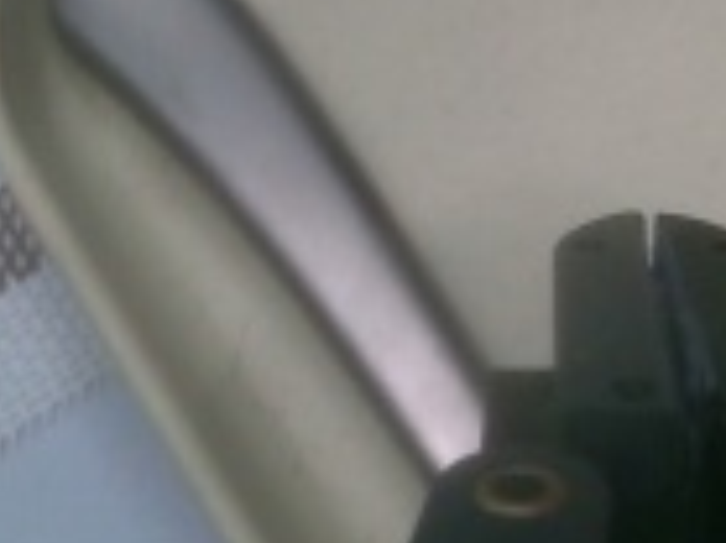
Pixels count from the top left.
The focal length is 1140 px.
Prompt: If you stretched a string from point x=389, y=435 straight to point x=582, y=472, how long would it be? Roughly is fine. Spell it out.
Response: two inches

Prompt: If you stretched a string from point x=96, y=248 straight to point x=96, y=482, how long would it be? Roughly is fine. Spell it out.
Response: one inch

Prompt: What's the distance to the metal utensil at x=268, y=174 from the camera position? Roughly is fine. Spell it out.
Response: five inches

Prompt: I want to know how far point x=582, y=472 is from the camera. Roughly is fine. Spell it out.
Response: three inches

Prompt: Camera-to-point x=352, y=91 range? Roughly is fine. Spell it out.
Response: five inches

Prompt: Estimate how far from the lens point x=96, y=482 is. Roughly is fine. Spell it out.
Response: five inches

